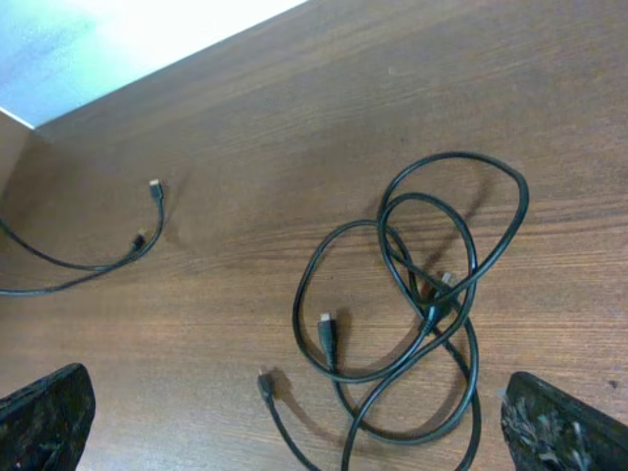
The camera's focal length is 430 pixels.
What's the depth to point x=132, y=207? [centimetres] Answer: Around 63.4cm
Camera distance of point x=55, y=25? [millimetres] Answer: Around 714mm
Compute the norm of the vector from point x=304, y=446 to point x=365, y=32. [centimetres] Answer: Around 47.5cm
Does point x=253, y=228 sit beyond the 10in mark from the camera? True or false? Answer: True
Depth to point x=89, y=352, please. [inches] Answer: Around 21.5in
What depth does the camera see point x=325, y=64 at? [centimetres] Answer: Around 54.7cm
